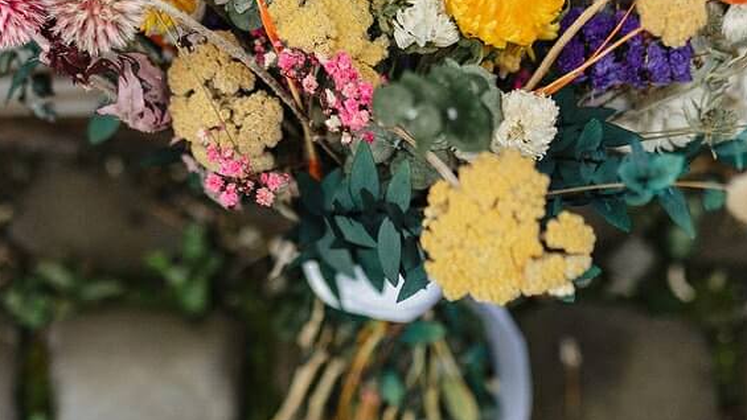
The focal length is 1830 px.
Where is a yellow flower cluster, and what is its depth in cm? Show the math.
Pixel: (503, 234)
Edge pixels: (427, 210), (590, 262)
Apparent size = sqrt((590 - 427)^2 + (262 - 210)^2) = 171 px
True size ≈ 4.7 cm
Depth = focal length * true size / apparent size = 1830 * 4.7 / 171 = 50.3 cm
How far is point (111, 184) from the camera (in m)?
0.835
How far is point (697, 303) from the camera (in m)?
0.799
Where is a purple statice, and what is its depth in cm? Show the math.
Pixel: (623, 56)
Edge pixels: (567, 44), (693, 70)
Apparent size = sqrt((693 - 567)^2 + (70 - 44)^2) = 129 px
True size ≈ 3.8 cm
Depth = focal length * true size / apparent size = 1830 * 3.8 / 129 = 53.9 cm
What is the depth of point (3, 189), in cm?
83.7
